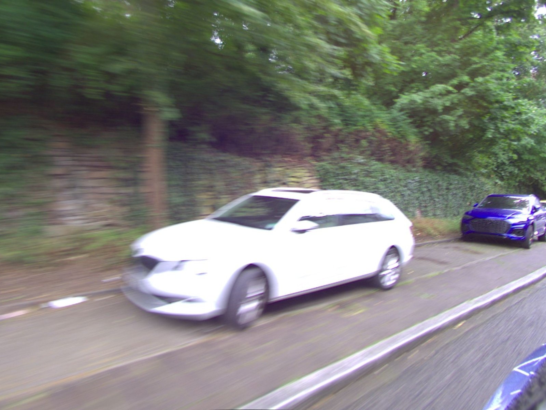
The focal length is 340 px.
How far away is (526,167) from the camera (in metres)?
20.0

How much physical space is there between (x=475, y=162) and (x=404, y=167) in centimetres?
837

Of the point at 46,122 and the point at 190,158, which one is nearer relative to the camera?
the point at 46,122

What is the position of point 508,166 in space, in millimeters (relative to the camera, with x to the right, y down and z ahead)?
(13122, -2072, 19799)

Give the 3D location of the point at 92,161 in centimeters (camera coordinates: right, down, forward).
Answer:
(-317, -74, 574)

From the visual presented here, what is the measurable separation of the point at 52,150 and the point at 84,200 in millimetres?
938

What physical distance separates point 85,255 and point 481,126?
50.1 feet

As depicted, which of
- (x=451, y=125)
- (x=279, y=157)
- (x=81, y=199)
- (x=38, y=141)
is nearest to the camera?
(x=38, y=141)

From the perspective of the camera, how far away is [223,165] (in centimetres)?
751

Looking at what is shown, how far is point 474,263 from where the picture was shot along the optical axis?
25.7 feet

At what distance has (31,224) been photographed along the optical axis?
509cm

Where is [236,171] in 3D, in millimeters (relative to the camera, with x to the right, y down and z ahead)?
(-847, -756, 7743)

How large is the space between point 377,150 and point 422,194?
3308 mm

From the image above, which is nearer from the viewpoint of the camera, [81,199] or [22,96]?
[22,96]

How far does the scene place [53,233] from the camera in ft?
17.4

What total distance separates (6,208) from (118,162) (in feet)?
5.98

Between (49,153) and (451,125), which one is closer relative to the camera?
(49,153)

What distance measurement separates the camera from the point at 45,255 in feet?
14.9

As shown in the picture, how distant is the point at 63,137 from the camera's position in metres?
5.35

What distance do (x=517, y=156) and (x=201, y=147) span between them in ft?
65.6

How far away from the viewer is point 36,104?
5238 millimetres

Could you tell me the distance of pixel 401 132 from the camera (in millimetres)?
11741

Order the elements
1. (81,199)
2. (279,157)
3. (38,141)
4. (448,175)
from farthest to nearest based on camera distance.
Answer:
1. (448,175)
2. (279,157)
3. (81,199)
4. (38,141)
